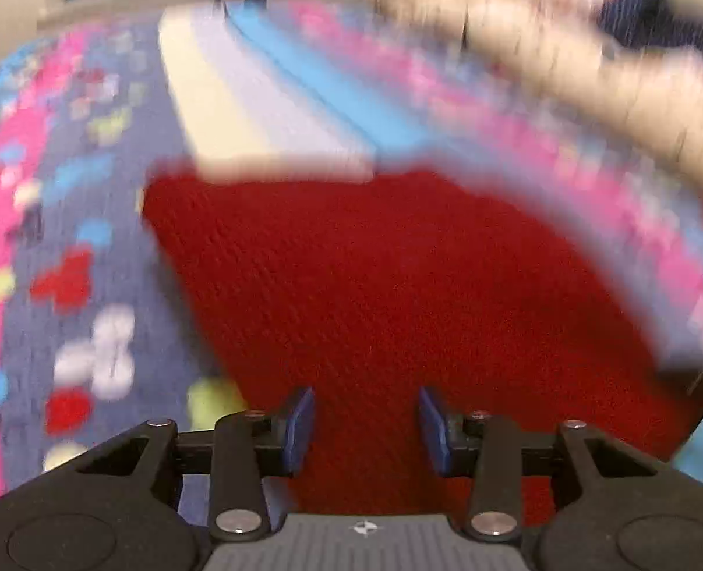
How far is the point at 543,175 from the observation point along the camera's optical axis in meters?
0.481

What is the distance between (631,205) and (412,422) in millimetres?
488

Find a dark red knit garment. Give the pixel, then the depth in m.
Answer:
[381, 298], 0.192 m

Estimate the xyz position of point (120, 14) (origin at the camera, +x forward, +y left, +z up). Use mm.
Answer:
(1441, 1034, 1196)

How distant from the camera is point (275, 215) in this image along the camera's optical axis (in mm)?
228

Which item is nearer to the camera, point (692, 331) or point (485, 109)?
point (692, 331)

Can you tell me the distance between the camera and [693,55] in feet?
2.508

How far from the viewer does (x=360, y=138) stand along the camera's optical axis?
0.496 metres

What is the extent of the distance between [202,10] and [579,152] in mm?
1271

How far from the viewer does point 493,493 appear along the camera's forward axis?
67 millimetres

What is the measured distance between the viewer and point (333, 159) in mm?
448

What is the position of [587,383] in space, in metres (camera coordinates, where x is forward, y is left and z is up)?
(0.176, -0.109, -0.045)

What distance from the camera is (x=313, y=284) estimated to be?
0.637 feet

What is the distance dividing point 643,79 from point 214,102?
766 millimetres

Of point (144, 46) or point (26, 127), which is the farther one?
point (144, 46)

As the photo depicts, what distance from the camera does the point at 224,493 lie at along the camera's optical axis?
67mm

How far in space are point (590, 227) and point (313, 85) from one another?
0.462 meters

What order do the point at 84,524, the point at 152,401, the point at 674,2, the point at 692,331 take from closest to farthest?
the point at 84,524 → the point at 152,401 → the point at 692,331 → the point at 674,2
